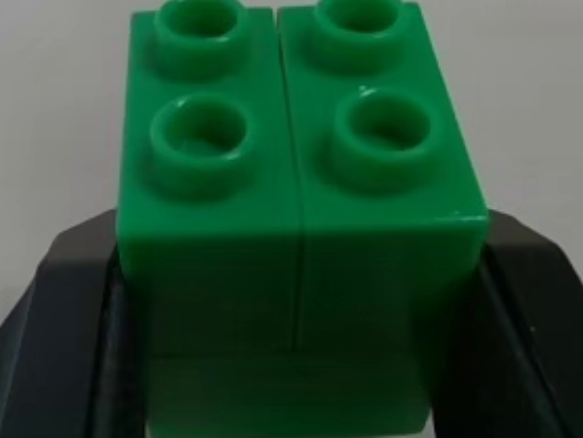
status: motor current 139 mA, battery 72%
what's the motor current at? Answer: 139 mA
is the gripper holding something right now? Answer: yes, it is
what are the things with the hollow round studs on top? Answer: they're toy building bricks, pressed together into a stack.
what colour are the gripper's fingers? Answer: black
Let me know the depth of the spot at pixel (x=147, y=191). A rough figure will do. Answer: ~76 mm
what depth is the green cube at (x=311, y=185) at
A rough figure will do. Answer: ~76 mm
